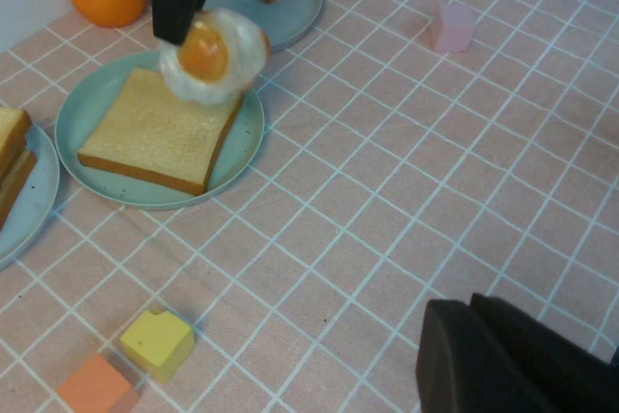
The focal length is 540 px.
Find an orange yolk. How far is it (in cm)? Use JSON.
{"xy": [203, 57], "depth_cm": 41.0}
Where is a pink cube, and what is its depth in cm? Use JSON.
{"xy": [454, 25], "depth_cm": 54.9}
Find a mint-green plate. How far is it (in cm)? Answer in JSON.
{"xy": [89, 100], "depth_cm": 52.6}
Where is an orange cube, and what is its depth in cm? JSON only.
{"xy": [94, 391], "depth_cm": 34.8}
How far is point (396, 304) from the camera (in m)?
0.422
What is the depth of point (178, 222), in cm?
45.9
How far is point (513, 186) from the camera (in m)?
0.483
